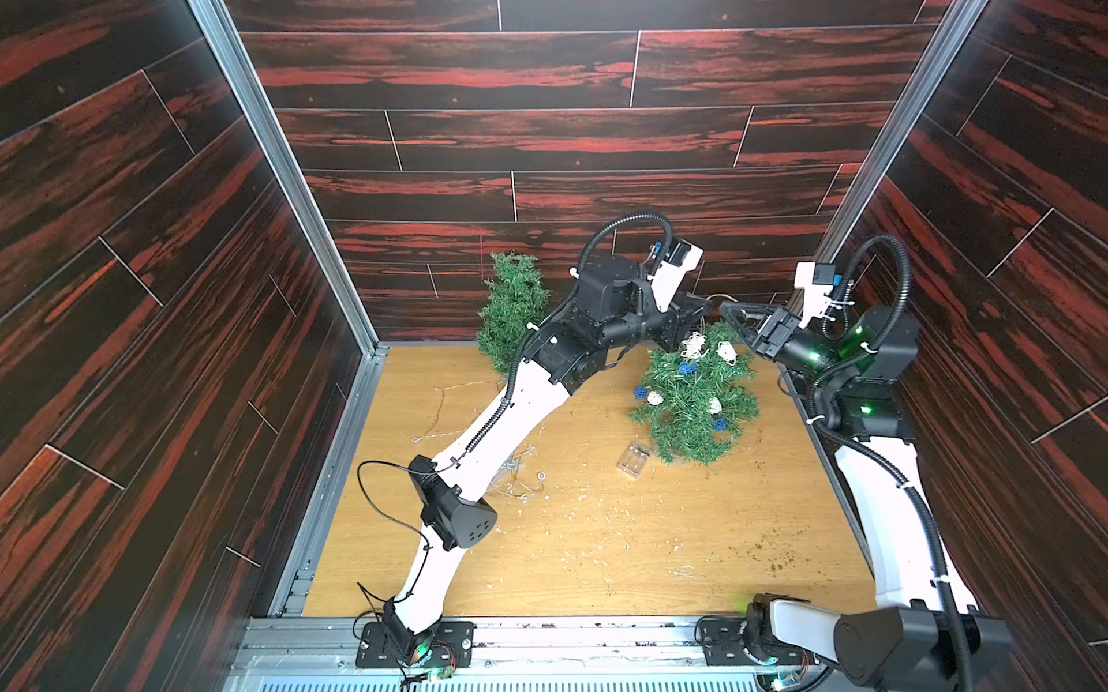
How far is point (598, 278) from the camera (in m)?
0.491
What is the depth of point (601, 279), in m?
0.489
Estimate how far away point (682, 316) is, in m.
0.551
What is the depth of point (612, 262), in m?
0.519
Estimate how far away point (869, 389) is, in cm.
51.8
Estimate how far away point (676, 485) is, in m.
0.961
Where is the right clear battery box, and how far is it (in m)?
(635, 456), 0.984 m
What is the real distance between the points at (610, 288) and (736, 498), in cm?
66.1
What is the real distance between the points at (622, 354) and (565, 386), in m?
0.139
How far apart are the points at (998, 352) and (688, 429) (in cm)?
45.9
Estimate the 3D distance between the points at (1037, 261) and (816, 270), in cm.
30.5
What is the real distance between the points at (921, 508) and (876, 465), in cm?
5.5
